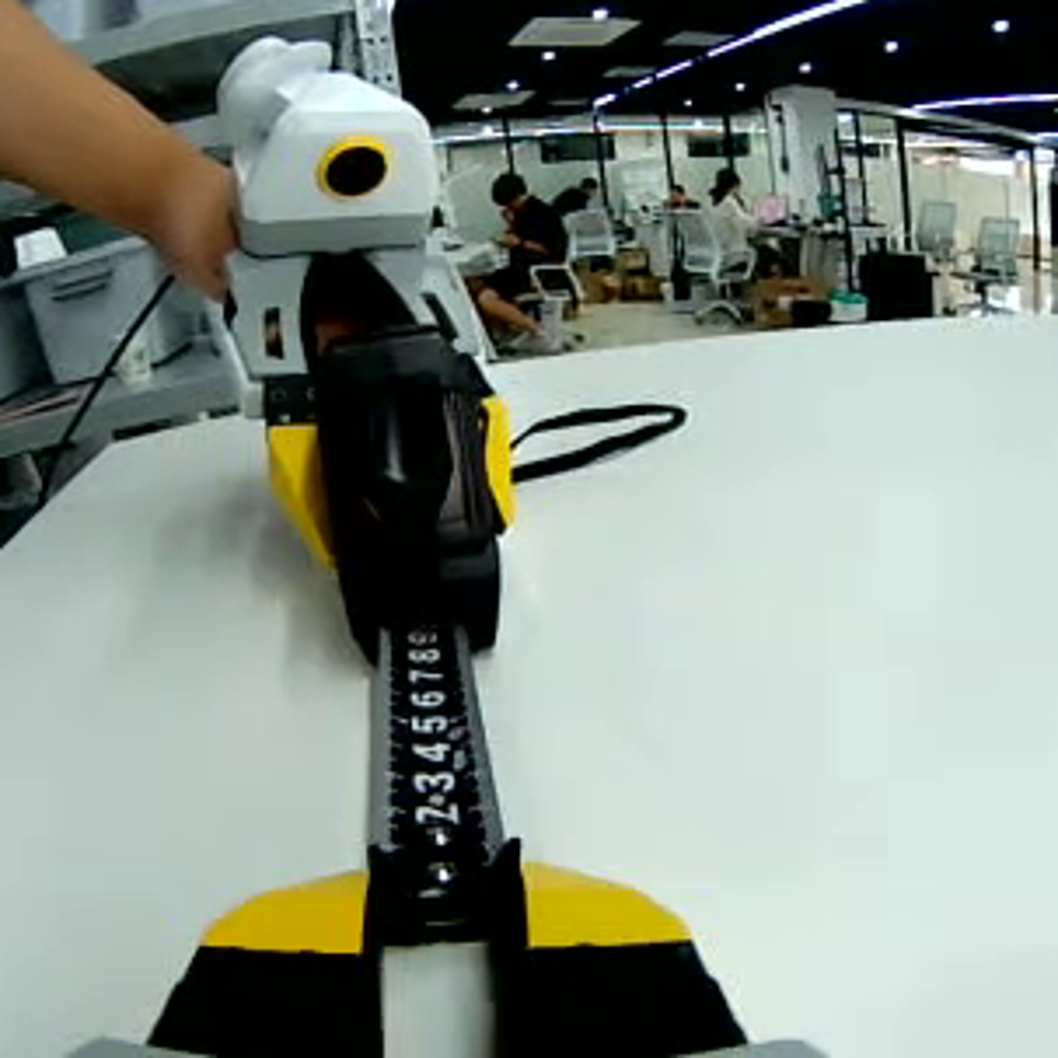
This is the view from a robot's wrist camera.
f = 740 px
Do you know how wide the blade is? Report lengths in millimeters. Just the number. Answer: 23
How far is the black strap at [668, 420] from the blade at [434, 815]? Report lengths in millimeters. Just the number. Answer: 292
Between the black strap at [668, 420] and the blade, which is at greater depth? Answer: black strap
